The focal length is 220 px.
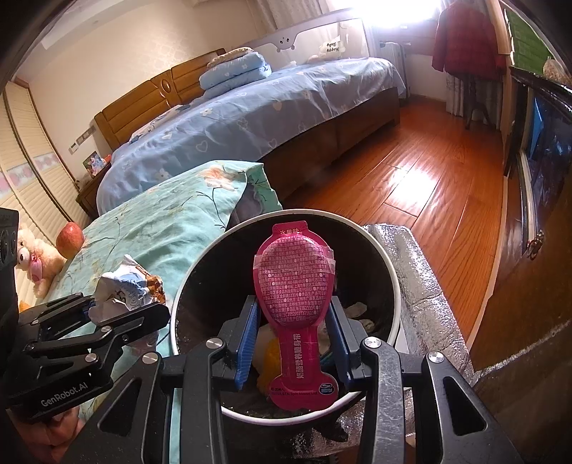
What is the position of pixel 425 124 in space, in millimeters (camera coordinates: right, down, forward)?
(1011, -908, 1237)

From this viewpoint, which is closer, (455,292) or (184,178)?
(184,178)

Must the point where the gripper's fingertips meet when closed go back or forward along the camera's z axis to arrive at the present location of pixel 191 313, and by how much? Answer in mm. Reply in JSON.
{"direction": "forward", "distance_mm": 66}

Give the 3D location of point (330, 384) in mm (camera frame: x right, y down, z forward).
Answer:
(20, 70, 94)

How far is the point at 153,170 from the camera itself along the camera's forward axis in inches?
19.86

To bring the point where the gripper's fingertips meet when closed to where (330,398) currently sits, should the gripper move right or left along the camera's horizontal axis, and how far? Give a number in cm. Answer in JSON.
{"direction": "right", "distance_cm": 1.9}

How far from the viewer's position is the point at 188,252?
226 millimetres

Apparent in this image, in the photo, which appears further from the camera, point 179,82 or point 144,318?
point 179,82

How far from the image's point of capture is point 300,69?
1235mm

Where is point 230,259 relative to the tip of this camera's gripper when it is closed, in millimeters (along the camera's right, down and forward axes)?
(-68, -21, 109)

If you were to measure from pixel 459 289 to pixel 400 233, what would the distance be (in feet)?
1.067

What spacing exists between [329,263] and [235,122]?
654mm

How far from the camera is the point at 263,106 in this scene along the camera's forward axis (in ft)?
2.069

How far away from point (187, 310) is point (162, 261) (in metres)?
0.061

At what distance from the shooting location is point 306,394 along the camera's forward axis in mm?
91

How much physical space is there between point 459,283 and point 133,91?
3002 mm

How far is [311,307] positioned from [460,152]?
4.747 feet

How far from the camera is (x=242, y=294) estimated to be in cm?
25.7

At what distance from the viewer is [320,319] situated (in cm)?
10.4

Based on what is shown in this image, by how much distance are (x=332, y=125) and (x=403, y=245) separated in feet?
2.344

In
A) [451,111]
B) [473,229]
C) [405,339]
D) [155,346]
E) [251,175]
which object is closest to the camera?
[155,346]

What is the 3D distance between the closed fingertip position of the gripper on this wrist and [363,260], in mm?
102

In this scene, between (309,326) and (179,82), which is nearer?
(309,326)

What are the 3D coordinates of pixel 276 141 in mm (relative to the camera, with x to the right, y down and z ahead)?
(-51, -371, 725)

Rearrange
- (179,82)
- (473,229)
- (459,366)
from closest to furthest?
(459,366) → (473,229) → (179,82)

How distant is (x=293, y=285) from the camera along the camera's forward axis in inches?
4.30

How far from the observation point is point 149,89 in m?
1.578
